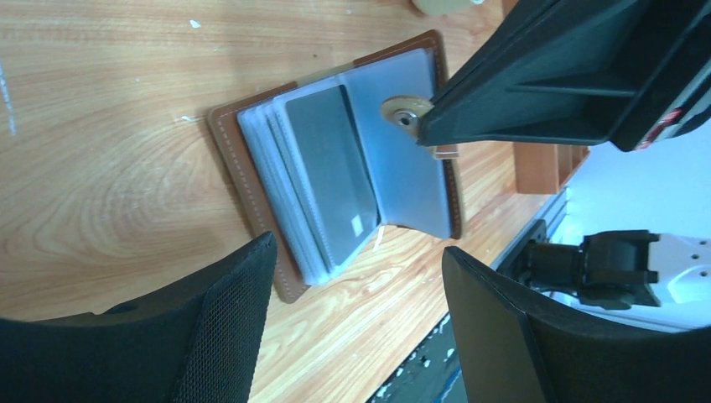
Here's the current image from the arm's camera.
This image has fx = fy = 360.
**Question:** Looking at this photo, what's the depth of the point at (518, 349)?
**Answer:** It's roughly 8cm from the lens.

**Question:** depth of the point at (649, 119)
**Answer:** About 14cm from the camera.

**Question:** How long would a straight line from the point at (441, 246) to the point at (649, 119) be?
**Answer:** About 20cm.

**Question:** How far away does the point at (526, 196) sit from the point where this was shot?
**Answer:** Depth: 52cm.

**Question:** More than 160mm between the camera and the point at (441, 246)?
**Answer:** Yes

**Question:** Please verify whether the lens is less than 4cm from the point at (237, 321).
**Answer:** No

